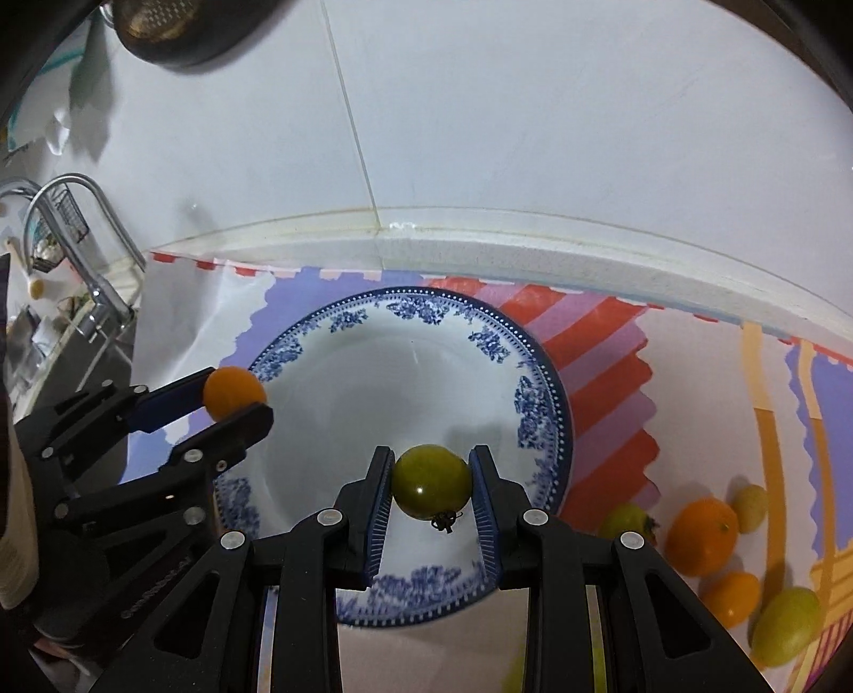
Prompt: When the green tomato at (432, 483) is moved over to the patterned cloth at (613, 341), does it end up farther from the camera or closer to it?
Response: farther

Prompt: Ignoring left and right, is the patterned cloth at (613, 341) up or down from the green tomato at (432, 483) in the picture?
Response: up

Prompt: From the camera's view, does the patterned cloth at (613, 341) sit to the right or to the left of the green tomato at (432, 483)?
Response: right

